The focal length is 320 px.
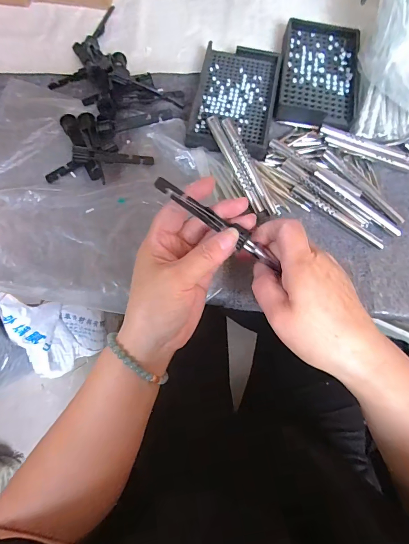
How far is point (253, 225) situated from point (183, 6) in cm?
36.8

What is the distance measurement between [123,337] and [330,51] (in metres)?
0.42

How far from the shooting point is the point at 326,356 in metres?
0.22

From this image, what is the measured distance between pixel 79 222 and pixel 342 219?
0.910ft

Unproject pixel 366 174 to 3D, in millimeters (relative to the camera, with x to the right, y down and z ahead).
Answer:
(182, -109, 360)

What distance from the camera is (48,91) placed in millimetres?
376

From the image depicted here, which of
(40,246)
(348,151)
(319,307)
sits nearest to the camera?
(319,307)

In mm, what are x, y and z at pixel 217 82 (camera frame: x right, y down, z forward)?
(15, -223, 376)

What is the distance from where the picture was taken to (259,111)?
36.7cm

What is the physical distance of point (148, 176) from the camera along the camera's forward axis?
35.6 centimetres

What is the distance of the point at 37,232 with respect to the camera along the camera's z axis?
331 mm

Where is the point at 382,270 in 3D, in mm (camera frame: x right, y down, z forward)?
(186, -1, 334)

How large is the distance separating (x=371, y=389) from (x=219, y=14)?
477 mm

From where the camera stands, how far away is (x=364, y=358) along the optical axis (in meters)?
0.21

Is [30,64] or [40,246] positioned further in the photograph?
[30,64]

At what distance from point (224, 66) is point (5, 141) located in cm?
26.6

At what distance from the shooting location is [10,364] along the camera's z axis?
0.78 m

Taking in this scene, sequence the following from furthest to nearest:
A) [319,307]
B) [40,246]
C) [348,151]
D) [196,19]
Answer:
1. [196,19]
2. [348,151]
3. [40,246]
4. [319,307]

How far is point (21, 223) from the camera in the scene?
33.1 cm

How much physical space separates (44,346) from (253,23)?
77.1 centimetres

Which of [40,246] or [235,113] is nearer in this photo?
[40,246]

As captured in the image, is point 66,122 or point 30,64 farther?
point 30,64

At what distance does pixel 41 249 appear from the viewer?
32.5 cm
